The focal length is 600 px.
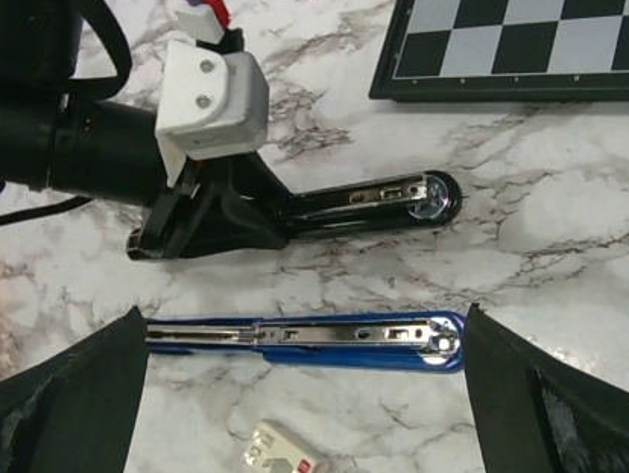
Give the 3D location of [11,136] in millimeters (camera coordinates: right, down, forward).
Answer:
(-153, -50, 303)

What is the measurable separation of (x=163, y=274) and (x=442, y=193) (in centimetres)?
26.7

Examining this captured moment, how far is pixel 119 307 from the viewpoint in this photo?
1.771 ft

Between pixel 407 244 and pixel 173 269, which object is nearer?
pixel 407 244

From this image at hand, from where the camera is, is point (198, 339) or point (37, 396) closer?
point (37, 396)

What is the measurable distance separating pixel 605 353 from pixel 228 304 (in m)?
0.27

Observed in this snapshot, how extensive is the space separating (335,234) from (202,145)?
15.0 cm

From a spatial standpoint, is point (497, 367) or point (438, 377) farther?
point (438, 377)

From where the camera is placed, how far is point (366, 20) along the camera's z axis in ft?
1.57

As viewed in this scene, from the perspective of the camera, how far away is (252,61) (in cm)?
27.3

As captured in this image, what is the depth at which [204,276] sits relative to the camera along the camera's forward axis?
491mm

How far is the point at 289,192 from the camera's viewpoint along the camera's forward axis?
1.394 feet

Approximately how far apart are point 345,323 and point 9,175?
206 millimetres

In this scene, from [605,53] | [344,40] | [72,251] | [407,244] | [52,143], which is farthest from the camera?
[72,251]

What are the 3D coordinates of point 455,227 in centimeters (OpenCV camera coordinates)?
(8.9, -0.6, 37.8)

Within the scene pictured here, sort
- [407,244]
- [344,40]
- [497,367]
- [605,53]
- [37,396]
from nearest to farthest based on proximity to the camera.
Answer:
1. [37,396]
2. [497,367]
3. [605,53]
4. [407,244]
5. [344,40]

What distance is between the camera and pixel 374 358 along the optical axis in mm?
373

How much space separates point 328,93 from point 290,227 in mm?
125

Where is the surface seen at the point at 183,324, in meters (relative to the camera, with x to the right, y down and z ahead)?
(-0.099, 0.067, 0.451)

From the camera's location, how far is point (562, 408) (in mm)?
86

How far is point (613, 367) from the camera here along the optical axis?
0.992 feet

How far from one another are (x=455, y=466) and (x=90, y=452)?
26.6cm

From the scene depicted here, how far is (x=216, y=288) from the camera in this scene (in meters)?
0.48
